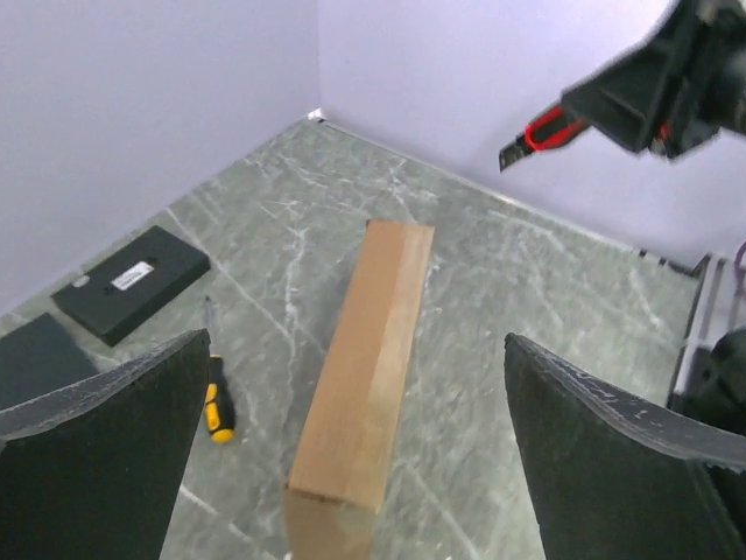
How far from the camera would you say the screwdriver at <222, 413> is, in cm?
50.1

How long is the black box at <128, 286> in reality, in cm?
15.7

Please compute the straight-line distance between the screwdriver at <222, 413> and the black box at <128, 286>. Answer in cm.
22.0

